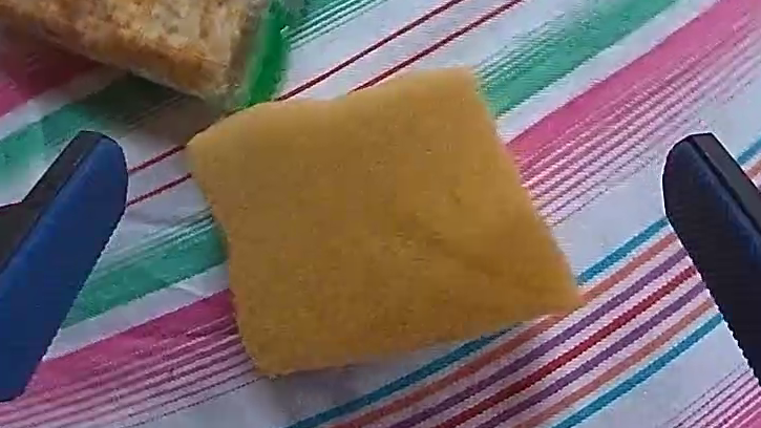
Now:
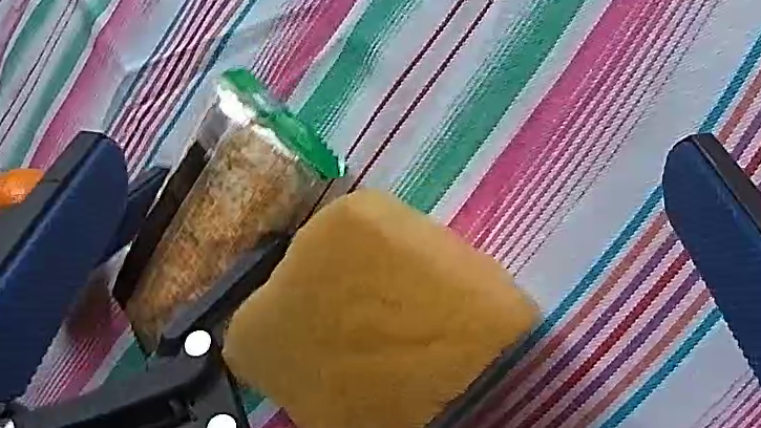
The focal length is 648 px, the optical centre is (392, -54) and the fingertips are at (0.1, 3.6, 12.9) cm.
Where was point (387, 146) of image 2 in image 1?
[438, 49]
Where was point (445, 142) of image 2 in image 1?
[503, 71]
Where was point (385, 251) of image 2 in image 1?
[476, 144]
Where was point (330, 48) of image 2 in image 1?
out of view
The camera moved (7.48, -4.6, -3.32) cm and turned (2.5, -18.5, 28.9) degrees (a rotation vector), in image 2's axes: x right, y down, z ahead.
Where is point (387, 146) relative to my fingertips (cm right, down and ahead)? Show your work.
Match in image 1: (438, 49)
Lens distortion: small
Corrected for the turn = (438, 49) rotated by (-2.5, 18.5, -28.9) degrees = (711, -6)
Shift in x = 711 - 387 = 324 px
Pixels from centre = 711 - 392 = 319 px
Depth = (focal length * move right - pixels from centre * move ahead) / shift = (648 * 7.48 - 319 * (-3.32)) / 324 = (4847.04 - (-1059.08)) / 324 = 5906.12 / 324 = 18.2 cm
Right of the camera ≈ -0.1 cm
Down from the camera ≈ 5.8 cm
From the fingertips = (right, down, depth) - fingertips = (-0.1, 5.8, 18.2) - (0.1, 3.6, 12.9) = (-0.2, 2.2, 5.3) cm
Between the fingers? no
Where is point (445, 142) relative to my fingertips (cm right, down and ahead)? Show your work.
Match in image 1: (503, 71)
Lens distortion: small
Corrected for the turn = (503, 71) rotated by (-2.5, 18.5, -28.9) degrees = (796, -18)
Shift in x = 796 - 445 = 351 px
Pixels from centre = 796 - 392 = 404 px
Depth = (focal length * move right - pixels from centre * move ahead) / shift = (648 * 7.48 - 404 * (-3.32)) / 351 = (4847.04 - (-1341.28)) / 351 = 6188.32 / 351 = 17.6 cm
Right of the camera ≈ 1.5 cm
Down from the camera ≈ 5.5 cm
From the fingertips = (right, down, depth) - fingertips = (1.5, 5.5, 17.6) - (0.1, 3.6, 12.9) = (1.4, 1.9, 4.7) cm
Between the fingers? no
